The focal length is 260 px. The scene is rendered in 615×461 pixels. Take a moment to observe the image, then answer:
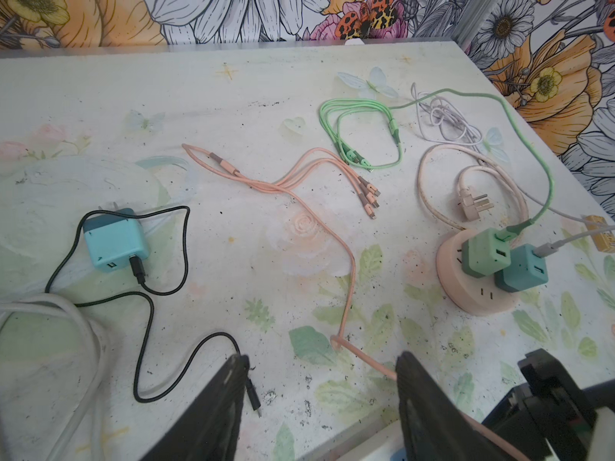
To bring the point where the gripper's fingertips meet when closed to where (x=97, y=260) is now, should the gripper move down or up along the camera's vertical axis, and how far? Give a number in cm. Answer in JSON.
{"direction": "up", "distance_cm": 2.3}

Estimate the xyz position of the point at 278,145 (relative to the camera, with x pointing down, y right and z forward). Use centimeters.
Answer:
(-11.3, -4.0, 36.6)

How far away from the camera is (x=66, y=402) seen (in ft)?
0.71

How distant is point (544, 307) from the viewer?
34.1 cm

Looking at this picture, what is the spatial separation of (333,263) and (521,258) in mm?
215

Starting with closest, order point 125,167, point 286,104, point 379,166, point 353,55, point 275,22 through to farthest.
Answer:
point 125,167
point 379,166
point 286,104
point 275,22
point 353,55

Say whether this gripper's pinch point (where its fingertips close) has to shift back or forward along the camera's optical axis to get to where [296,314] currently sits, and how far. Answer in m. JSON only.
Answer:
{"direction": "forward", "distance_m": 0.181}

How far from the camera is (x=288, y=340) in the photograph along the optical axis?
0.870ft

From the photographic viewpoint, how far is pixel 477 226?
0.38 metres

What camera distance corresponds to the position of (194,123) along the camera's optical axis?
1.160 ft

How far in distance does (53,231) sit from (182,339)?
0.16 meters

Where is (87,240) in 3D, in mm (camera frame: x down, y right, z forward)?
(8, -196, 245)

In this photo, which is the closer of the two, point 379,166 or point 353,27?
point 379,166

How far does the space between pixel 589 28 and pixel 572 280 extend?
1.546 ft

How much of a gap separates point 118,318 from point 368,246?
0.871 ft

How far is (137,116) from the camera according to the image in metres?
0.34

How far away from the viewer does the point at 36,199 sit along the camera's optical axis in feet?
0.91

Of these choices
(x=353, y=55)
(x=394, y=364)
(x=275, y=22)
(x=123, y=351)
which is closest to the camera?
(x=123, y=351)

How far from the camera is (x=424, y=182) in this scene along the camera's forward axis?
39.4 centimetres

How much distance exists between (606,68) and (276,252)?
707mm

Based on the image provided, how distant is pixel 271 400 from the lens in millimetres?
242

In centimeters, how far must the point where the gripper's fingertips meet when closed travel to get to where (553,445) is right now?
14.6

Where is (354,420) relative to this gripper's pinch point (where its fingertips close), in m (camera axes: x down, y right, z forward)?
(0.119, 0.040, 0.152)

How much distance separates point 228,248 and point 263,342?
10.0cm

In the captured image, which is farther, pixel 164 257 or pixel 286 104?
pixel 286 104

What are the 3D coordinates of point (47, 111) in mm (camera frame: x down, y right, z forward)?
(-131, -305, 319)

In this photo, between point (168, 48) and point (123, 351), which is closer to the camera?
point (123, 351)
